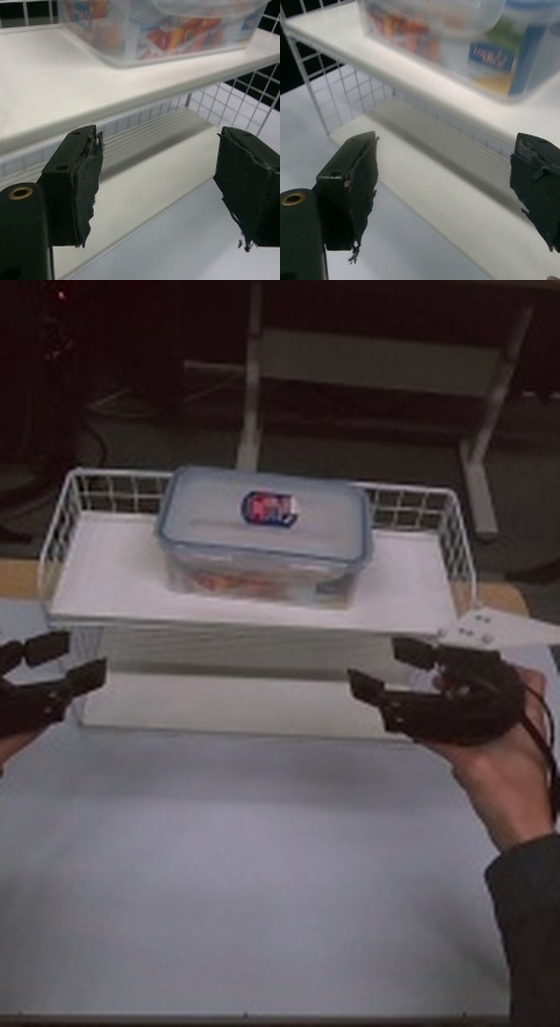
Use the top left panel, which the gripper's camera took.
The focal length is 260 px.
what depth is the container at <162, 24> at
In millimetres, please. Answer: About 197 mm.
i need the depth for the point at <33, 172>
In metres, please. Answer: 0.339 m, roughly.
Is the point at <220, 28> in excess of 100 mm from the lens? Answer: yes
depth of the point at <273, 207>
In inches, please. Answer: I'd say 3.0 in.
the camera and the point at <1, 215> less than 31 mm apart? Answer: no
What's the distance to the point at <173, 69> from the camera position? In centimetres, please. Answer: 21.8 cm.
